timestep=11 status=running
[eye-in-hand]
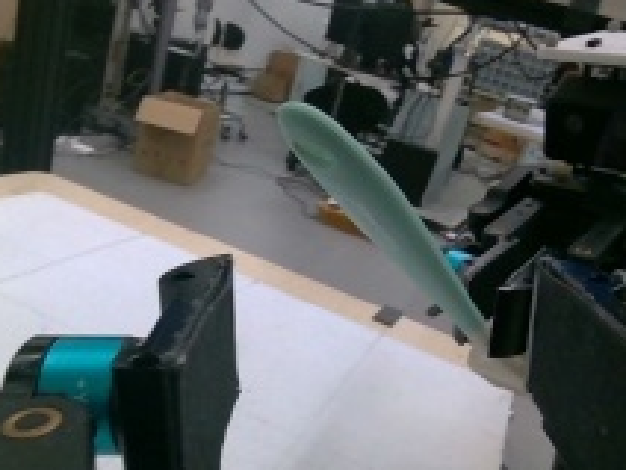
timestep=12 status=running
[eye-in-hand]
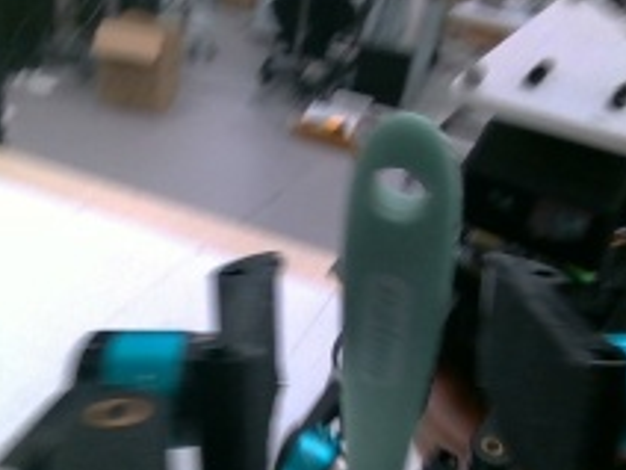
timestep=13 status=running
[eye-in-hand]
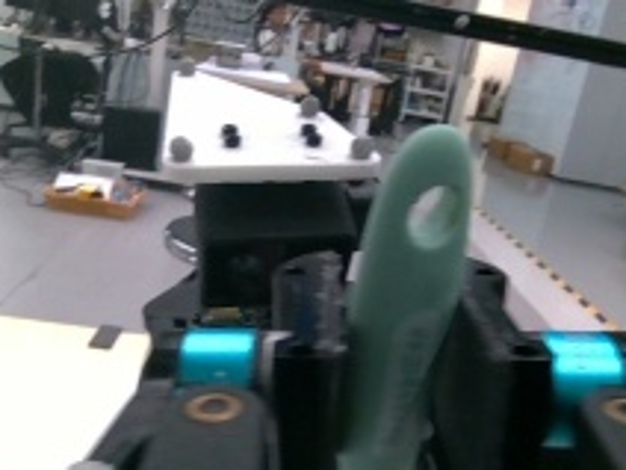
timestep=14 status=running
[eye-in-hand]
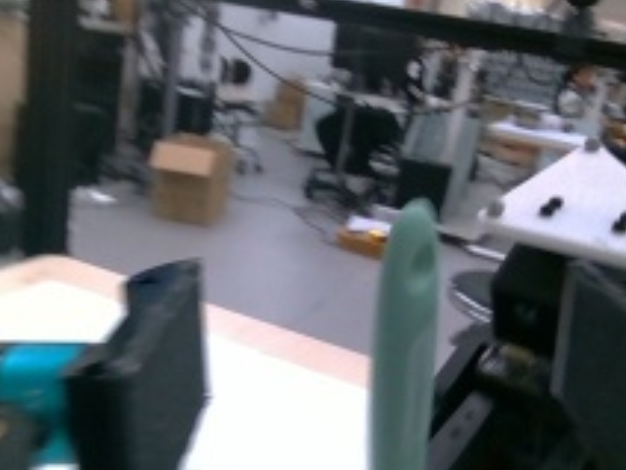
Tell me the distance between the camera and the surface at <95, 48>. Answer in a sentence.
It's 136.3 in away.
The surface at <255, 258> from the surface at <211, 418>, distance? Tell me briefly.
~88.4 in
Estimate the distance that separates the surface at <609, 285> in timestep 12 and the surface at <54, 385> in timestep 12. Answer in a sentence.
They're about 13.0 in apart.
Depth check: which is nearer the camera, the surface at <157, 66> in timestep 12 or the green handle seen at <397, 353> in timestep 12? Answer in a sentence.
The green handle seen at <397, 353> in timestep 12 sits closer.
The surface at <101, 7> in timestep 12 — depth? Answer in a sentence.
I'd estimate 132.8 in.
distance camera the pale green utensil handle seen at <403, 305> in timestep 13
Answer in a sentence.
I'd estimate 3.3 in.
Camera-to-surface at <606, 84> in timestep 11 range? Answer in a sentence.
The camera is 9.8 in from the surface at <606, 84> in timestep 11.
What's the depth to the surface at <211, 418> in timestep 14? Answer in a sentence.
It's roughly 19.1 in from the lens.
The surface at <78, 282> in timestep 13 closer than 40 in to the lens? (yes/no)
No.
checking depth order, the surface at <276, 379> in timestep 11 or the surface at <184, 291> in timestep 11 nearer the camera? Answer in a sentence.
It looks like the surface at <184, 291> in timestep 11 is nearer.
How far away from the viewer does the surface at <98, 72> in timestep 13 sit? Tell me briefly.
135.9 in from the camera.
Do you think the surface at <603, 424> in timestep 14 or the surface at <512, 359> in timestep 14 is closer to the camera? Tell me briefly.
The surface at <603, 424> in timestep 14, it seems.
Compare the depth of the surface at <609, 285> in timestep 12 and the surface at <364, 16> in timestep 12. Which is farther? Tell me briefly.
The surface at <364, 16> in timestep 12, I'd say.
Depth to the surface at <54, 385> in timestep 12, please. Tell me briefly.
Roughly 15.3 in from the viewpoint.
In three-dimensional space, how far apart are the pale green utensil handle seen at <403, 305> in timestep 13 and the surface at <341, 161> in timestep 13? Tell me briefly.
3.2 in or so.
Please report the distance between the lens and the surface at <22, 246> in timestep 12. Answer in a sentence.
It's 20.7 in away.
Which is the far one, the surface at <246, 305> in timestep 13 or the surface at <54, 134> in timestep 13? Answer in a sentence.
I'd go with the surface at <54, 134> in timestep 13.
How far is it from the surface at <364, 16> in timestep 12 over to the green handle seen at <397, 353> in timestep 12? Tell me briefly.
About 144.0 in, straight-line.
